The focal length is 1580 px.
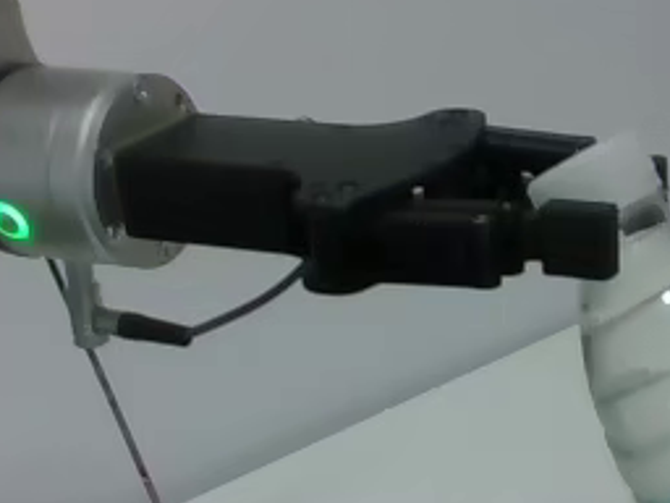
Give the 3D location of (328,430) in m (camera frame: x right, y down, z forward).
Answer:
(-0.004, 0.103, 0.912)

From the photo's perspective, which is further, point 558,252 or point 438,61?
point 438,61

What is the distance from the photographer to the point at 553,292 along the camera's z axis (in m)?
0.942

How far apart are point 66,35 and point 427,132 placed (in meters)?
0.455

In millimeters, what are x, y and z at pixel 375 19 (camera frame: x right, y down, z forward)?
(23, -128, 890)

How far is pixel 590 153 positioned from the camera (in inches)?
16.05

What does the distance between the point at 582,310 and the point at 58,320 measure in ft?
1.594

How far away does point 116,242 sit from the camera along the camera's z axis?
0.444 m

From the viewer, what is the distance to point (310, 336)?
0.902 metres

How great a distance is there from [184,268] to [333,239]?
1.613 feet

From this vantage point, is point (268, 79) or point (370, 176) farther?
point (268, 79)

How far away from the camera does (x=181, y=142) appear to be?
0.436 m

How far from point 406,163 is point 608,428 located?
0.090 m

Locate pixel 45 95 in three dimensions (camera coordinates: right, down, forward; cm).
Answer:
(-7.8, -4.2, 44.7)

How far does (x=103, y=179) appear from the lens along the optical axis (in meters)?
0.434

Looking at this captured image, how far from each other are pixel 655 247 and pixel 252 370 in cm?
51.1

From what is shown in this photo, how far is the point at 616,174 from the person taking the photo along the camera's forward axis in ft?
1.326

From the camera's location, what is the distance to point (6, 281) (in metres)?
0.851

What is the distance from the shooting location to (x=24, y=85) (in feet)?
1.484

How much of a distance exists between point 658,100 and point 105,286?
341 mm

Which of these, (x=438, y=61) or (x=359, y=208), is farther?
(x=438, y=61)
